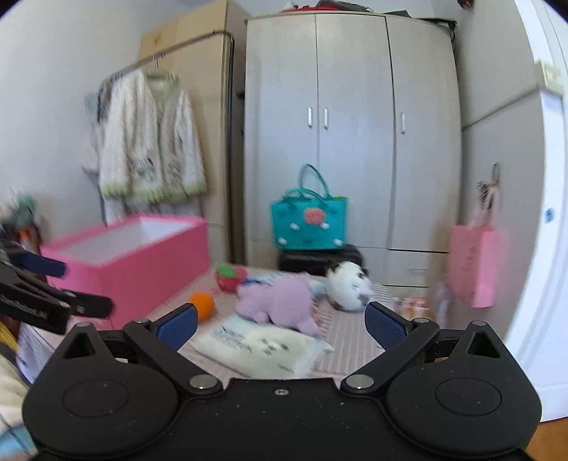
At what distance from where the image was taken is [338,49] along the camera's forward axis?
3.060 ft

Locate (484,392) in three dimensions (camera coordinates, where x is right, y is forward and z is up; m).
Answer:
(0.050, 0.042, -0.036)

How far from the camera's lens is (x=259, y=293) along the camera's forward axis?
34.0 cm

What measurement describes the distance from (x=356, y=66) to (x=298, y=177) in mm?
592

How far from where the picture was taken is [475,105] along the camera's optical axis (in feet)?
2.54

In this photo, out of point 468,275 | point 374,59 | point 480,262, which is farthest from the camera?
point 374,59

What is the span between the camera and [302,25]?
925 millimetres

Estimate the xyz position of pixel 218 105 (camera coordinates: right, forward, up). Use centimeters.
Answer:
(-32.8, 122.0, 73.1)

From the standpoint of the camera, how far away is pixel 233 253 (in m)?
1.48

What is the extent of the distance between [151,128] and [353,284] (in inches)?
41.62

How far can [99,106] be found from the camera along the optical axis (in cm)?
114.2

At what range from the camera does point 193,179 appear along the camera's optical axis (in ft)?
3.94

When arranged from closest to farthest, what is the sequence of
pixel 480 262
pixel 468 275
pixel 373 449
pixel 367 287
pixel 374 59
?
pixel 373 449 < pixel 367 287 < pixel 480 262 < pixel 468 275 < pixel 374 59

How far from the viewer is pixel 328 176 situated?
1.11 meters

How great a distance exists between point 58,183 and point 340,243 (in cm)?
151.3

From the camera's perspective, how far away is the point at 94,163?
1166 millimetres

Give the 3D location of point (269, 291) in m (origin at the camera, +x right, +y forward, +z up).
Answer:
(-0.015, 0.343, -0.060)

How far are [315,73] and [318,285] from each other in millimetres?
1016

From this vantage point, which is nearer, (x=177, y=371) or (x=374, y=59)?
(x=177, y=371)

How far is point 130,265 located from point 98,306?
169 millimetres

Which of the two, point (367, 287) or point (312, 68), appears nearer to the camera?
point (367, 287)

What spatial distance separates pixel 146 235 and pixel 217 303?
0.935ft

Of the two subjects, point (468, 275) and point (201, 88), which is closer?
point (468, 275)
